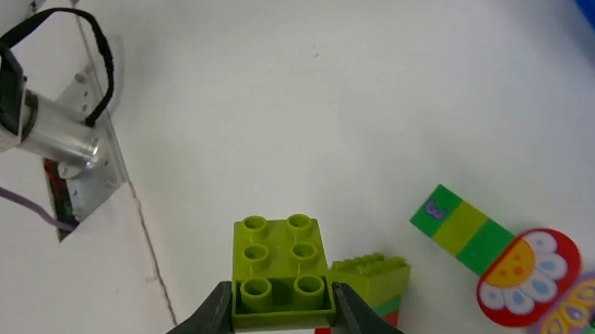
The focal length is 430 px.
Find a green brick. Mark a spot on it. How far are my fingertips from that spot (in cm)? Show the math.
Where the fingertips would meet: pixel (284, 293), depth ≈ 14.9 cm
Green brick: pixel (492, 239), depth ≈ 25.8 cm
Forward = object depth - fingertip depth = 25.8 - 14.9 = 10.9 cm
Right of the fingertips ≈ 12.3 cm
Down from the fingertips ≈ -1.7 cm
Distance = sqrt(forward^2 + right^2 + down^2) = sqrt(10.9^2 + 12.3^2 + (-1.7)^2) = 16.5 cm
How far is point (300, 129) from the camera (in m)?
0.38
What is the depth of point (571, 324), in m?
0.23
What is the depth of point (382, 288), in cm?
26.3
